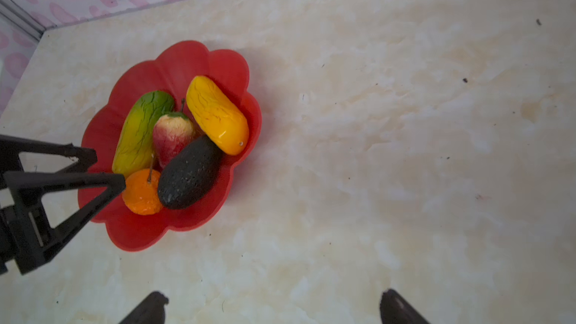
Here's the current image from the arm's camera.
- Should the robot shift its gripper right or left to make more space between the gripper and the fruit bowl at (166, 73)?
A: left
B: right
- B
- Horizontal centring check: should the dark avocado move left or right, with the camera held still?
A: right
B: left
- A
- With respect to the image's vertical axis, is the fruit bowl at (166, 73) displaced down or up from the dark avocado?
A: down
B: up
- B
